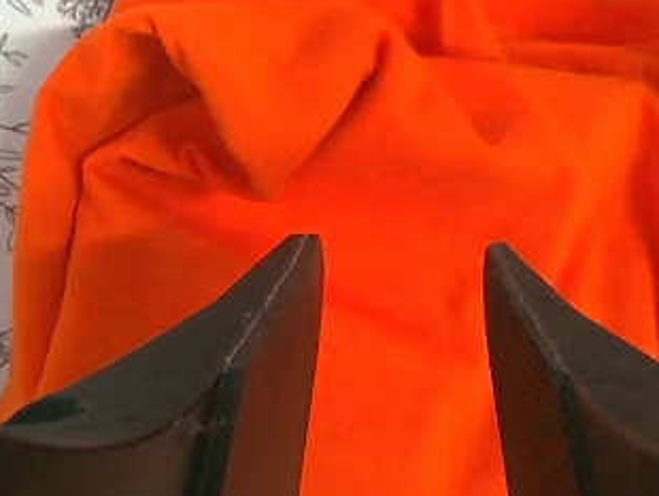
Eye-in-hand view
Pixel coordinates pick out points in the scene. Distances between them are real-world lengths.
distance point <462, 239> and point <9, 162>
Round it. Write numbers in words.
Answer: eleven centimetres
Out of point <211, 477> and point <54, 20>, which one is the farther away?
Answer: point <54, 20>
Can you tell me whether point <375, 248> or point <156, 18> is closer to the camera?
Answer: point <156, 18>
